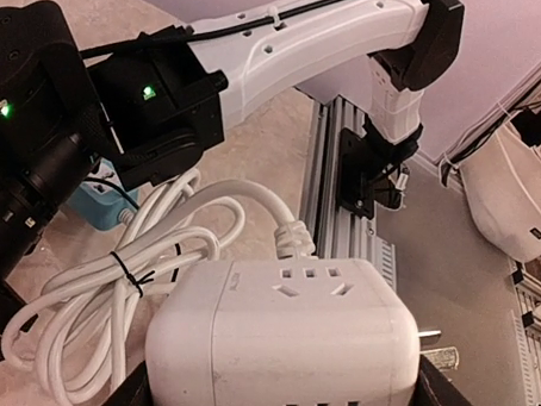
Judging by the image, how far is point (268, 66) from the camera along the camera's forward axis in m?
0.254

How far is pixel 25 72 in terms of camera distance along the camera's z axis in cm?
15.1

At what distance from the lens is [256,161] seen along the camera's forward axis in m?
0.588

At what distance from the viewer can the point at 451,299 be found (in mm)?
647

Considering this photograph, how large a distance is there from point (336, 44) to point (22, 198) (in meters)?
0.225

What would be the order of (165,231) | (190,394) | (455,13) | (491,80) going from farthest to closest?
(491,80) → (455,13) → (165,231) → (190,394)

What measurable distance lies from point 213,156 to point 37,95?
382 mm

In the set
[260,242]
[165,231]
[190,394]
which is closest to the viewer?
[190,394]

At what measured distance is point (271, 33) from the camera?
257mm

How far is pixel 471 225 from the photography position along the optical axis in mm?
842

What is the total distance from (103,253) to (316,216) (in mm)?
306

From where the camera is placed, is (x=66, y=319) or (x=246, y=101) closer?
(x=66, y=319)

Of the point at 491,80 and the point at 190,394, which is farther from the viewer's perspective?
the point at 491,80

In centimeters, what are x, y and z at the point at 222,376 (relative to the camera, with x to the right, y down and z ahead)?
(-0.9, 3.3, 7.6)

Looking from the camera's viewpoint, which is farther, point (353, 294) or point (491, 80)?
point (491, 80)

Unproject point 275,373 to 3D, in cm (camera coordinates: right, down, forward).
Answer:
(0.1, 3.2, 7.6)

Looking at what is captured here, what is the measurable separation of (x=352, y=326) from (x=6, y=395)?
1.036 ft

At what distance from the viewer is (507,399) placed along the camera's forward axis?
1.885ft

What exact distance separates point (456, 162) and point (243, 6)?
0.579 m

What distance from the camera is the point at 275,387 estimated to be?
0.076 m

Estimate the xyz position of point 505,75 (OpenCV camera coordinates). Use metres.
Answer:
(0.479, -0.252, 0.736)

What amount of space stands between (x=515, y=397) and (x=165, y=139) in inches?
27.68

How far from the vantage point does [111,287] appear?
0.747ft
